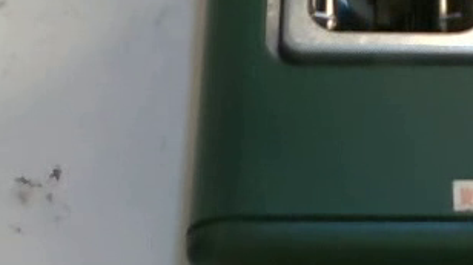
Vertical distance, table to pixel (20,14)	0 mm
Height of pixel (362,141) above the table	156 mm
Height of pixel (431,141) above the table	156 mm
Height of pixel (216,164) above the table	155 mm
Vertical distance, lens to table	304 mm
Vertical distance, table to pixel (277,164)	156 mm
